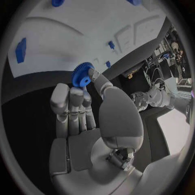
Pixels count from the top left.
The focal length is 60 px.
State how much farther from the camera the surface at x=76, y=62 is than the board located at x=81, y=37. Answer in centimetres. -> 7 centimeters.
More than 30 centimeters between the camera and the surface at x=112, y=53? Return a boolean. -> False
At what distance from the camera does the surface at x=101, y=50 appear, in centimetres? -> 15 centimeters.
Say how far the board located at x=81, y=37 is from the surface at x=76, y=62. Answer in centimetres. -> 7 centimeters.
